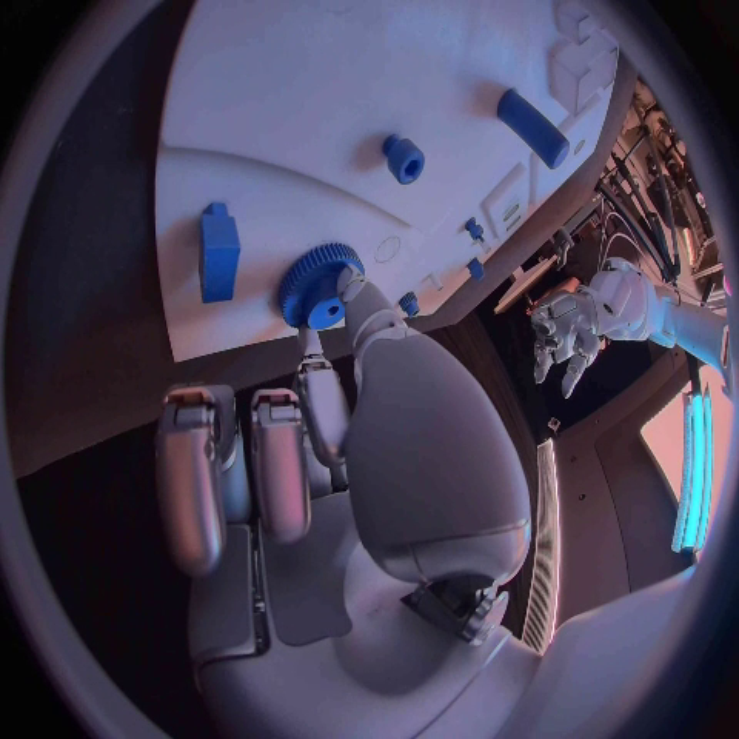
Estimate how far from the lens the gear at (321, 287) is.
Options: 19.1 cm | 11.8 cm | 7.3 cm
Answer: 11.8 cm
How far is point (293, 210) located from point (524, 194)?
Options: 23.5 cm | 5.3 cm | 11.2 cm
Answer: 23.5 cm
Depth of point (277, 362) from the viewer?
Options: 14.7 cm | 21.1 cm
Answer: 21.1 cm
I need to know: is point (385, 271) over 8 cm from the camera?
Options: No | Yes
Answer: Yes
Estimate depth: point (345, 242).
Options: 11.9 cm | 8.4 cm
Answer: 11.9 cm
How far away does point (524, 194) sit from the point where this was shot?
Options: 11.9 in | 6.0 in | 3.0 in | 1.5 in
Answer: 6.0 in
